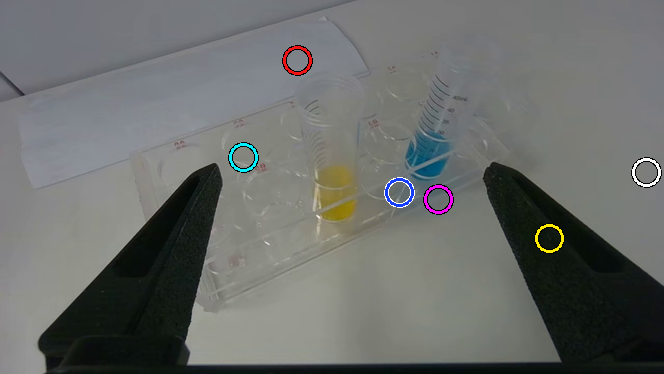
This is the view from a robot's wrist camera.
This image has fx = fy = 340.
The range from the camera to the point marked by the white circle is 28 cm.
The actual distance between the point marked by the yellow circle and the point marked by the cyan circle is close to 23 cm.
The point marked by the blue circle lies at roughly 26 cm from the camera.
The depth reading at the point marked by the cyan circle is 28 cm.
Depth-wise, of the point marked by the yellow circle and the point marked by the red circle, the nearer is the point marked by the yellow circle.
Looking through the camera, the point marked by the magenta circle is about 26 cm away.
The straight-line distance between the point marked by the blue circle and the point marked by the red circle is 17 cm.
